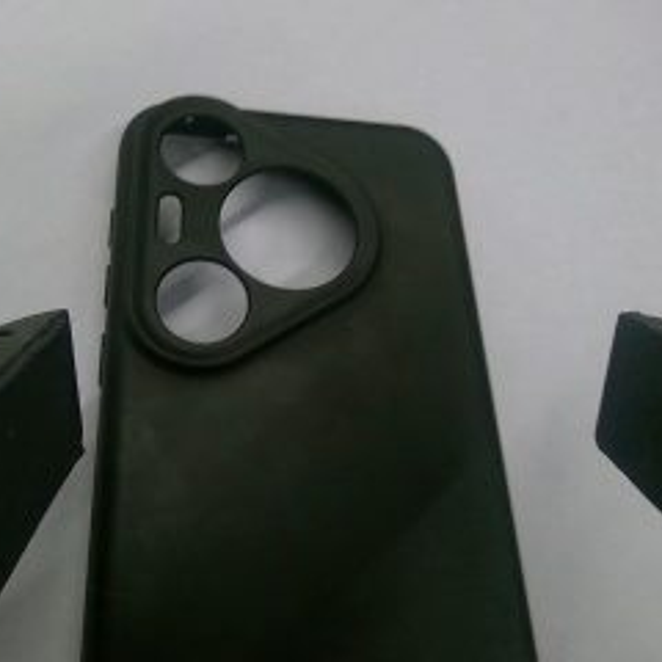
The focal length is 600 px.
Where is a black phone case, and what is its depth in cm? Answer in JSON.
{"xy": [307, 530], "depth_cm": 10.5}
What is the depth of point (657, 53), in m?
0.189
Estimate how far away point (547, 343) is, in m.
0.141
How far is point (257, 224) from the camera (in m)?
0.140
